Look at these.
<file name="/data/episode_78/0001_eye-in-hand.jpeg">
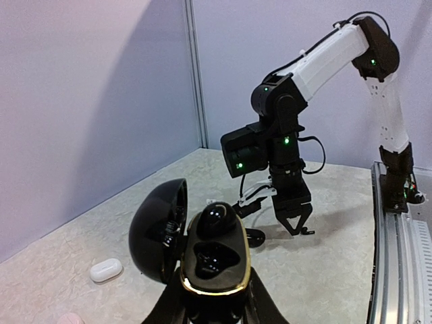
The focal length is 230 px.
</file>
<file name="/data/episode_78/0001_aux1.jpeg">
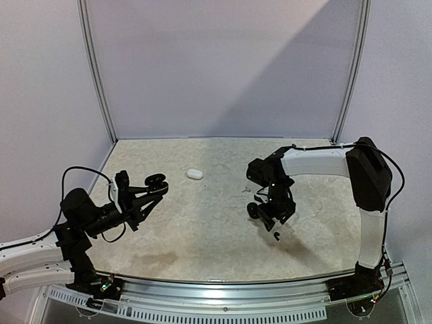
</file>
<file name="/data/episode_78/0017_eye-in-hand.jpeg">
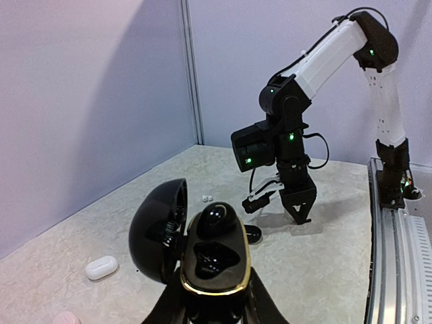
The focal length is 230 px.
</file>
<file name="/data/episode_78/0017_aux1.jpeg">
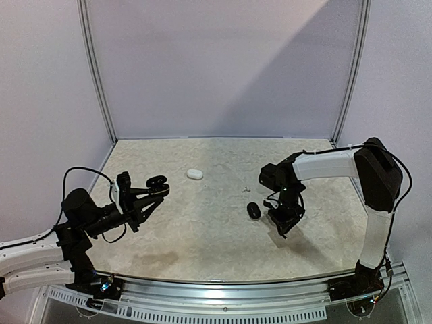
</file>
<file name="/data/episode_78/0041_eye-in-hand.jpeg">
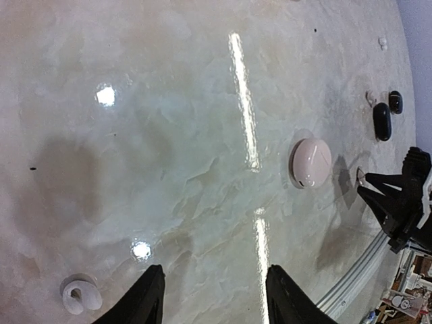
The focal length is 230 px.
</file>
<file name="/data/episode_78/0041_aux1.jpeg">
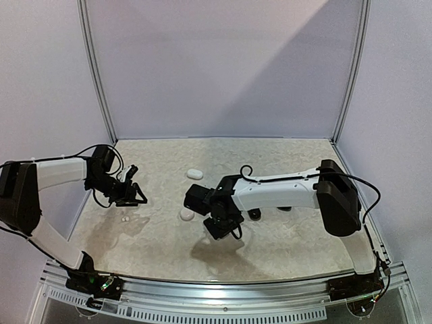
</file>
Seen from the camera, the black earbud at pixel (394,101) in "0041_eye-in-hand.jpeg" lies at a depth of 0.349 metres.
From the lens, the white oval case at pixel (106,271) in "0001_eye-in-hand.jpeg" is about 0.356 metres away.
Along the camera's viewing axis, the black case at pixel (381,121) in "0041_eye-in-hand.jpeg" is 0.304 metres out.
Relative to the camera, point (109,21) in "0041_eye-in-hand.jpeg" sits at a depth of 0.114 metres.
